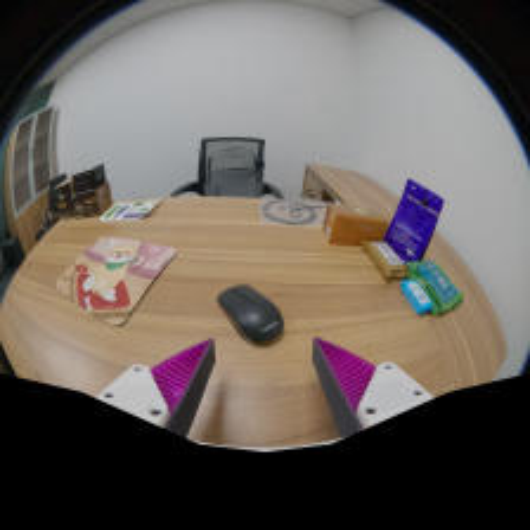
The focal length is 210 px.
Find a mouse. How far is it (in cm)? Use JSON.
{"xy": [251, 315], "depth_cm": 25.8}
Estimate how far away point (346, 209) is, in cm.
45.1
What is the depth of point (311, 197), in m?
1.18
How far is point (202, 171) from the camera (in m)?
1.19
